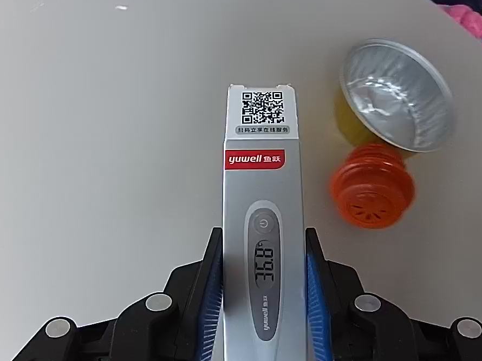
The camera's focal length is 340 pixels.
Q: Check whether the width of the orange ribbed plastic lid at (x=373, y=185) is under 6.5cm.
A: yes
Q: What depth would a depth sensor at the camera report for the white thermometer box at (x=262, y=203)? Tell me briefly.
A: Roughly 10.7cm.
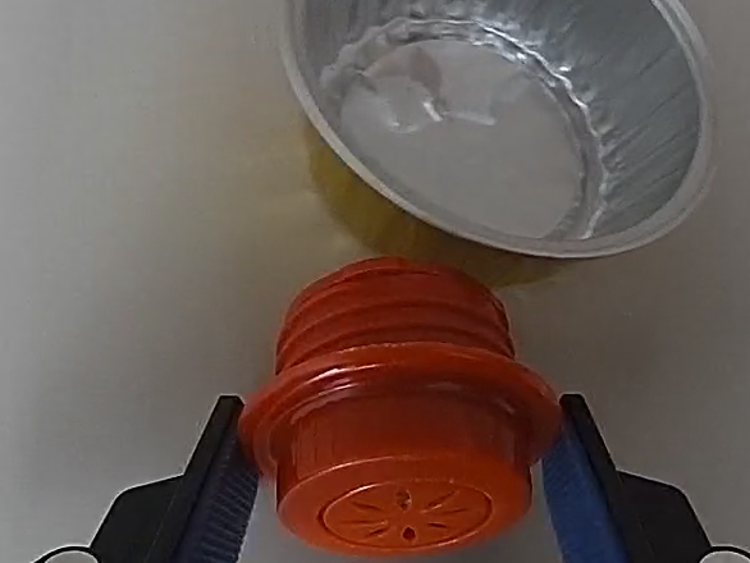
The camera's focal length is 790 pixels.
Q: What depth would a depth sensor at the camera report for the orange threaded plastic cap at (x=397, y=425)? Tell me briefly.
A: Roughly 9.6cm.
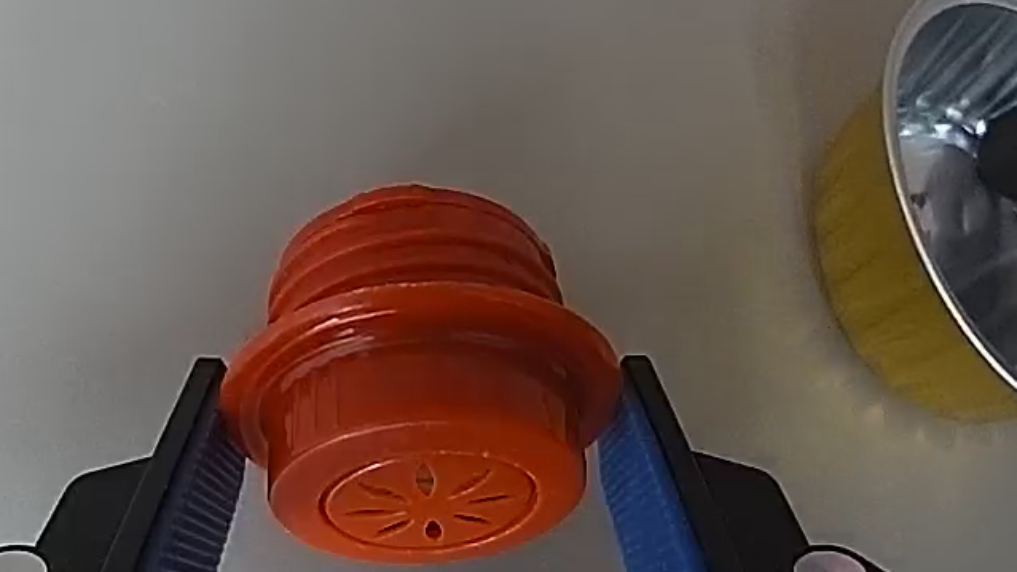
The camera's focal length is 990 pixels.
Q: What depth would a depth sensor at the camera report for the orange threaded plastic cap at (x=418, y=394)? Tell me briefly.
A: Roughly 9.4cm.
